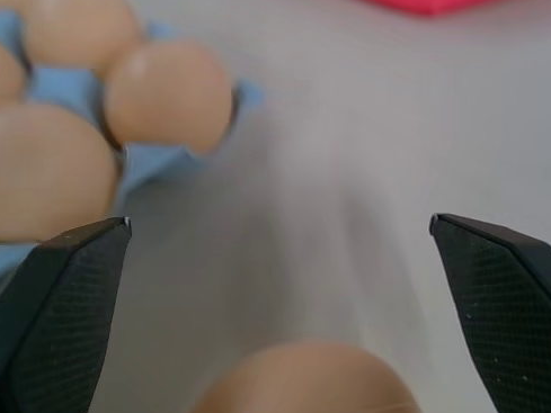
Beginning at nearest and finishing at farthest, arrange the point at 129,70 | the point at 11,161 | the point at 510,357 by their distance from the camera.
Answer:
the point at 510,357, the point at 11,161, the point at 129,70

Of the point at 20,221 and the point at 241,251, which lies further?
the point at 241,251

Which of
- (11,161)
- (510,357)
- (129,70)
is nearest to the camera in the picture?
(510,357)

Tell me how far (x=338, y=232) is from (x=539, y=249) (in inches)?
3.21

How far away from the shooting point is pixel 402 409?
0.305 ft

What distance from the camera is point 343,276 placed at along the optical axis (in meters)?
0.14

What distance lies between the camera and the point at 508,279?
7.5 centimetres

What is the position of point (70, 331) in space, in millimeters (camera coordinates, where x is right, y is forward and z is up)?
(-32, 68, -19)

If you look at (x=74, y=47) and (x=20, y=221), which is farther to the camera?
(x=74, y=47)

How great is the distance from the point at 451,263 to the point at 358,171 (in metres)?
0.08

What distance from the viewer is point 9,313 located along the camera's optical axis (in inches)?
2.34

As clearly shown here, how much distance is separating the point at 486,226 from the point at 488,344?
0.074 feet

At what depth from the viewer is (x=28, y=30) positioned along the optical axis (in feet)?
0.49

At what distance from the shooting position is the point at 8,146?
106 mm

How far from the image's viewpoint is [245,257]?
0.15 m

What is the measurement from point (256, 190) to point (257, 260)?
0.03 metres

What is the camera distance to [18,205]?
0.11 meters

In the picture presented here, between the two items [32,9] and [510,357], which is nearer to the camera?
[510,357]

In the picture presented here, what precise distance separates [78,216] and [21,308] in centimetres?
5.8

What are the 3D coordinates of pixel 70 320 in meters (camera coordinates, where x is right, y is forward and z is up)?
(-0.032, 0.068, -0.018)

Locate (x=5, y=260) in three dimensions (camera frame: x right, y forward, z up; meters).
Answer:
(-0.062, 0.100, -0.012)

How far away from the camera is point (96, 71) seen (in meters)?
0.15
